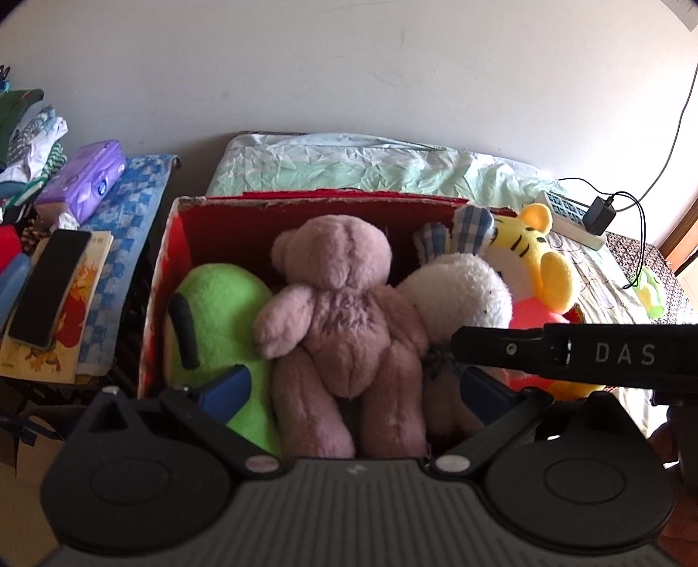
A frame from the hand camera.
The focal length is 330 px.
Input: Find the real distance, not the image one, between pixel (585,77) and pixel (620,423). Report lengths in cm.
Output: I'd say 79.9 centimetres.
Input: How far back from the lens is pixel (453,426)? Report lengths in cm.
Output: The camera is 18.0 centimetres from pixel (453,426).
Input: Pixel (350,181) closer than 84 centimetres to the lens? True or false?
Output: true
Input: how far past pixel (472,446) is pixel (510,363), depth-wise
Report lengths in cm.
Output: Around 5.2 centimetres deeper.
